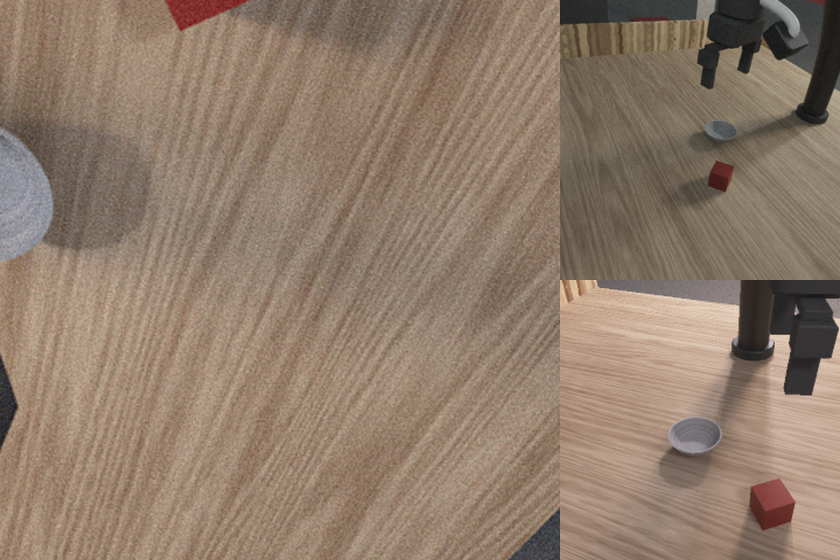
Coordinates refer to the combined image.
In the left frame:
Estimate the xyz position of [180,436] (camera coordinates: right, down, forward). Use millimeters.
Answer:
(-67, 106, 461)

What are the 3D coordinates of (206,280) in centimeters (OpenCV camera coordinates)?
(-4.1, 0.1, 38.3)

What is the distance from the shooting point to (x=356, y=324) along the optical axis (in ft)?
1.32

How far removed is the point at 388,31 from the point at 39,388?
0.30 m

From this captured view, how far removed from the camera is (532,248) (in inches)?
14.68

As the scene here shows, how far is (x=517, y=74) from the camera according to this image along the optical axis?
315 mm

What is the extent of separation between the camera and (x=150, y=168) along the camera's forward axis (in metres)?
0.34

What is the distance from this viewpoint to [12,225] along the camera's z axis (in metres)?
0.35

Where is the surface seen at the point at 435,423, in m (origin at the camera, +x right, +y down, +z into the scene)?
(0.102, 0.095, 0.456)

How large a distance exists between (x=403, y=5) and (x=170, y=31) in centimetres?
10.1

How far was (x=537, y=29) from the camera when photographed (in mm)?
304

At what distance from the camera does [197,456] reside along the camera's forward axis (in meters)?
0.47

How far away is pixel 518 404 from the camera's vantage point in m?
0.45

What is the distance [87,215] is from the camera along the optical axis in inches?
14.02
